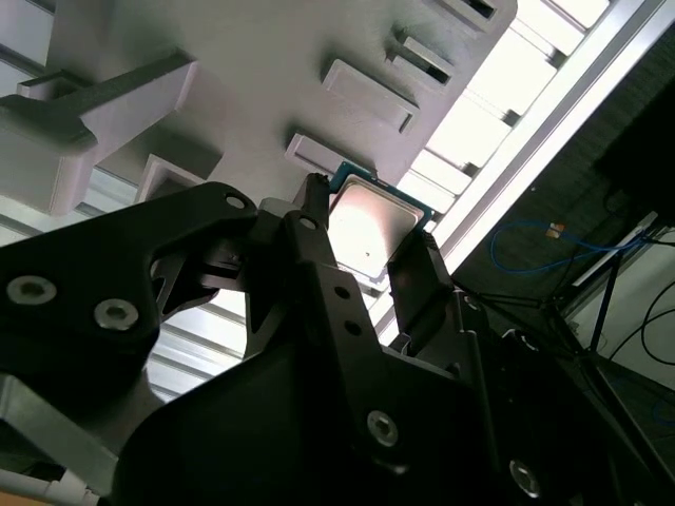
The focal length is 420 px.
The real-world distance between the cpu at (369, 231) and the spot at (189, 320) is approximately 25.1 cm.
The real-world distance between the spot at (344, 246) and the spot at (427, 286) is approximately 3.5 cm.
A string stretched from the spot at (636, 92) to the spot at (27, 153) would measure 132.4 cm.
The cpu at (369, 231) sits 15.0 cm from the camera.
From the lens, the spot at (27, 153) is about 12.2 cm away.
